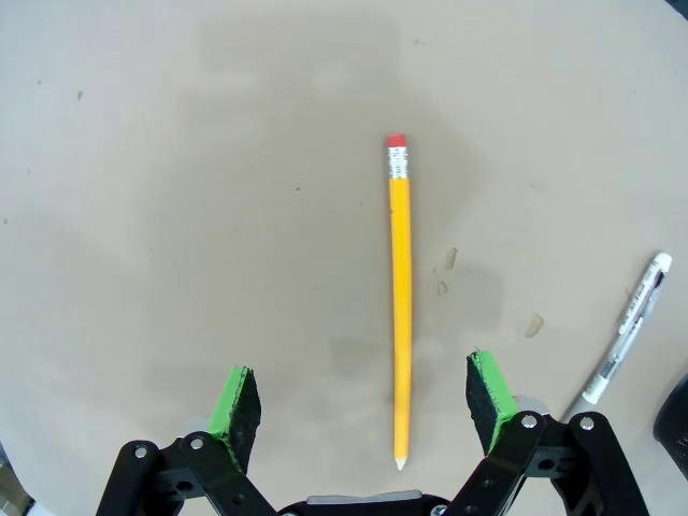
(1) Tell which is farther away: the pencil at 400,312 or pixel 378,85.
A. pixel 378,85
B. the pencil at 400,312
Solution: B
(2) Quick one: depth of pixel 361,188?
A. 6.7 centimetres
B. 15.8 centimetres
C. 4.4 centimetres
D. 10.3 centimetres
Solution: B
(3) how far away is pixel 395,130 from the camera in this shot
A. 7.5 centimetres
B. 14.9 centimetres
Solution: B
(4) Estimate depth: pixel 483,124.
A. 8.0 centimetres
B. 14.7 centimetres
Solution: B
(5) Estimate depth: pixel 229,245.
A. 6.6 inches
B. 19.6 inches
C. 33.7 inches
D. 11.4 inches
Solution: A
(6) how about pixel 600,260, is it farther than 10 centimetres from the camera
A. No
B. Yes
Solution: B
